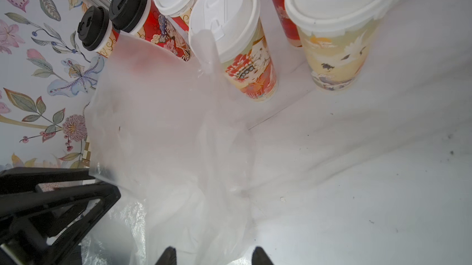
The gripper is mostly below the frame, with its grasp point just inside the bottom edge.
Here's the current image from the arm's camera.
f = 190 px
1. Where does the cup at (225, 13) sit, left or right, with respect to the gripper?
right
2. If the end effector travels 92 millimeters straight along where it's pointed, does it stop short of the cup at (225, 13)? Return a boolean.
true
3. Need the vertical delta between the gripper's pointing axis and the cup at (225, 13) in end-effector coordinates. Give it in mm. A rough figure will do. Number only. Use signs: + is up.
123
